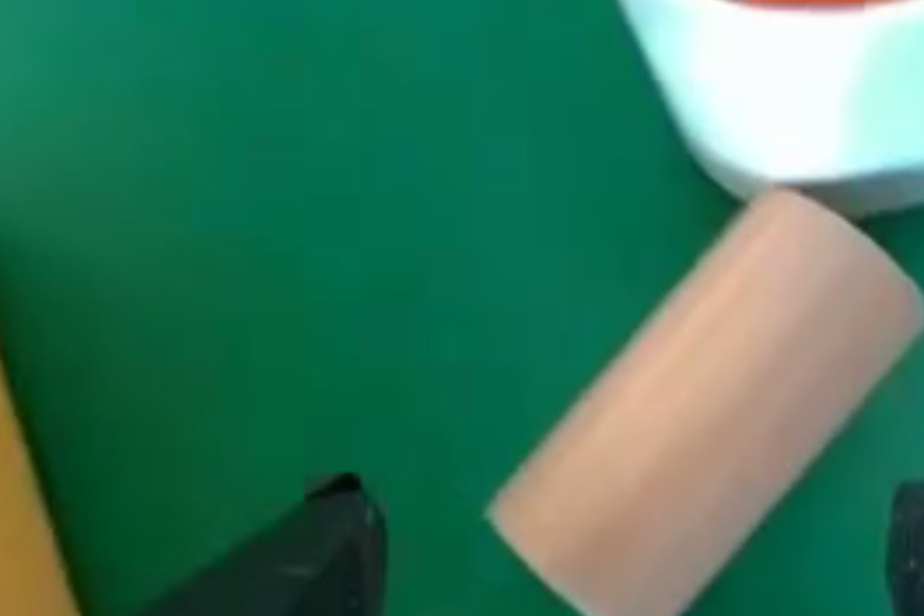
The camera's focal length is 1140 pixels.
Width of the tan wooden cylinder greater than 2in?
No

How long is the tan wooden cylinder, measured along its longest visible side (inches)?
Roughly 3in at its longest.

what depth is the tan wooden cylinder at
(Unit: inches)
Looks like 6in.

